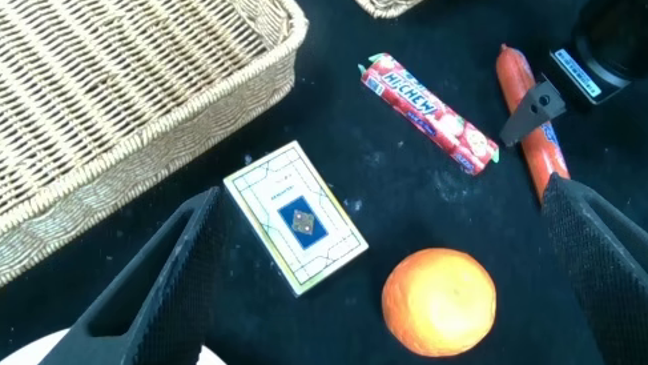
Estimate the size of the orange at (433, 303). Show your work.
Actual size ≈ 6.9 cm
Edges: (383, 303), (495, 303)
Size in the image = 495 − 383 = 112 px
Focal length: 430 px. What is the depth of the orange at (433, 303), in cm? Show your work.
Depth = focal length × actual size / size in the image = 430 × 6.9 / 112 = 26.5 cm
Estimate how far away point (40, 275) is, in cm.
26.9
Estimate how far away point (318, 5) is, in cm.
37.3
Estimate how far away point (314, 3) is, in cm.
37.3
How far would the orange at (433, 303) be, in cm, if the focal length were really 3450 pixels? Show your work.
Depth = focal length × actual size / size in the image = 3450 × 6.9 / 112 = 212.5 cm
